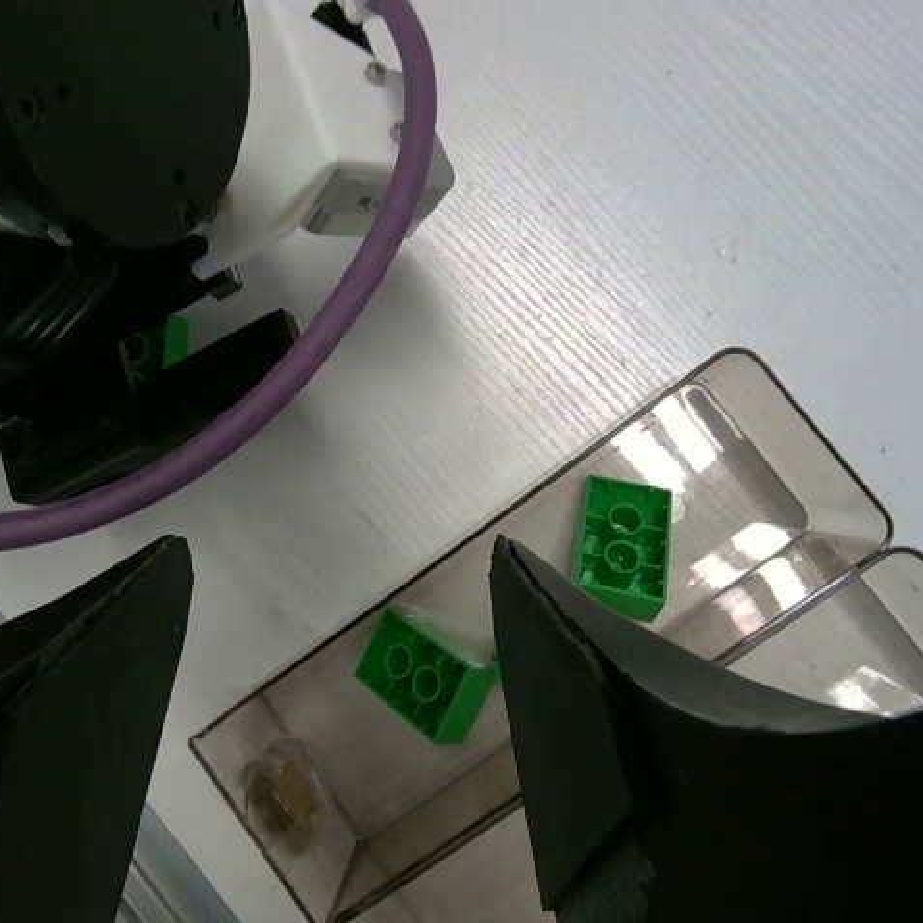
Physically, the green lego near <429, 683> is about 5.0 centimetres in length.
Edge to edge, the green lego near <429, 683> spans 3.2 centimetres.
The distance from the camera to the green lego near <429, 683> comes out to 28.7 centimetres.
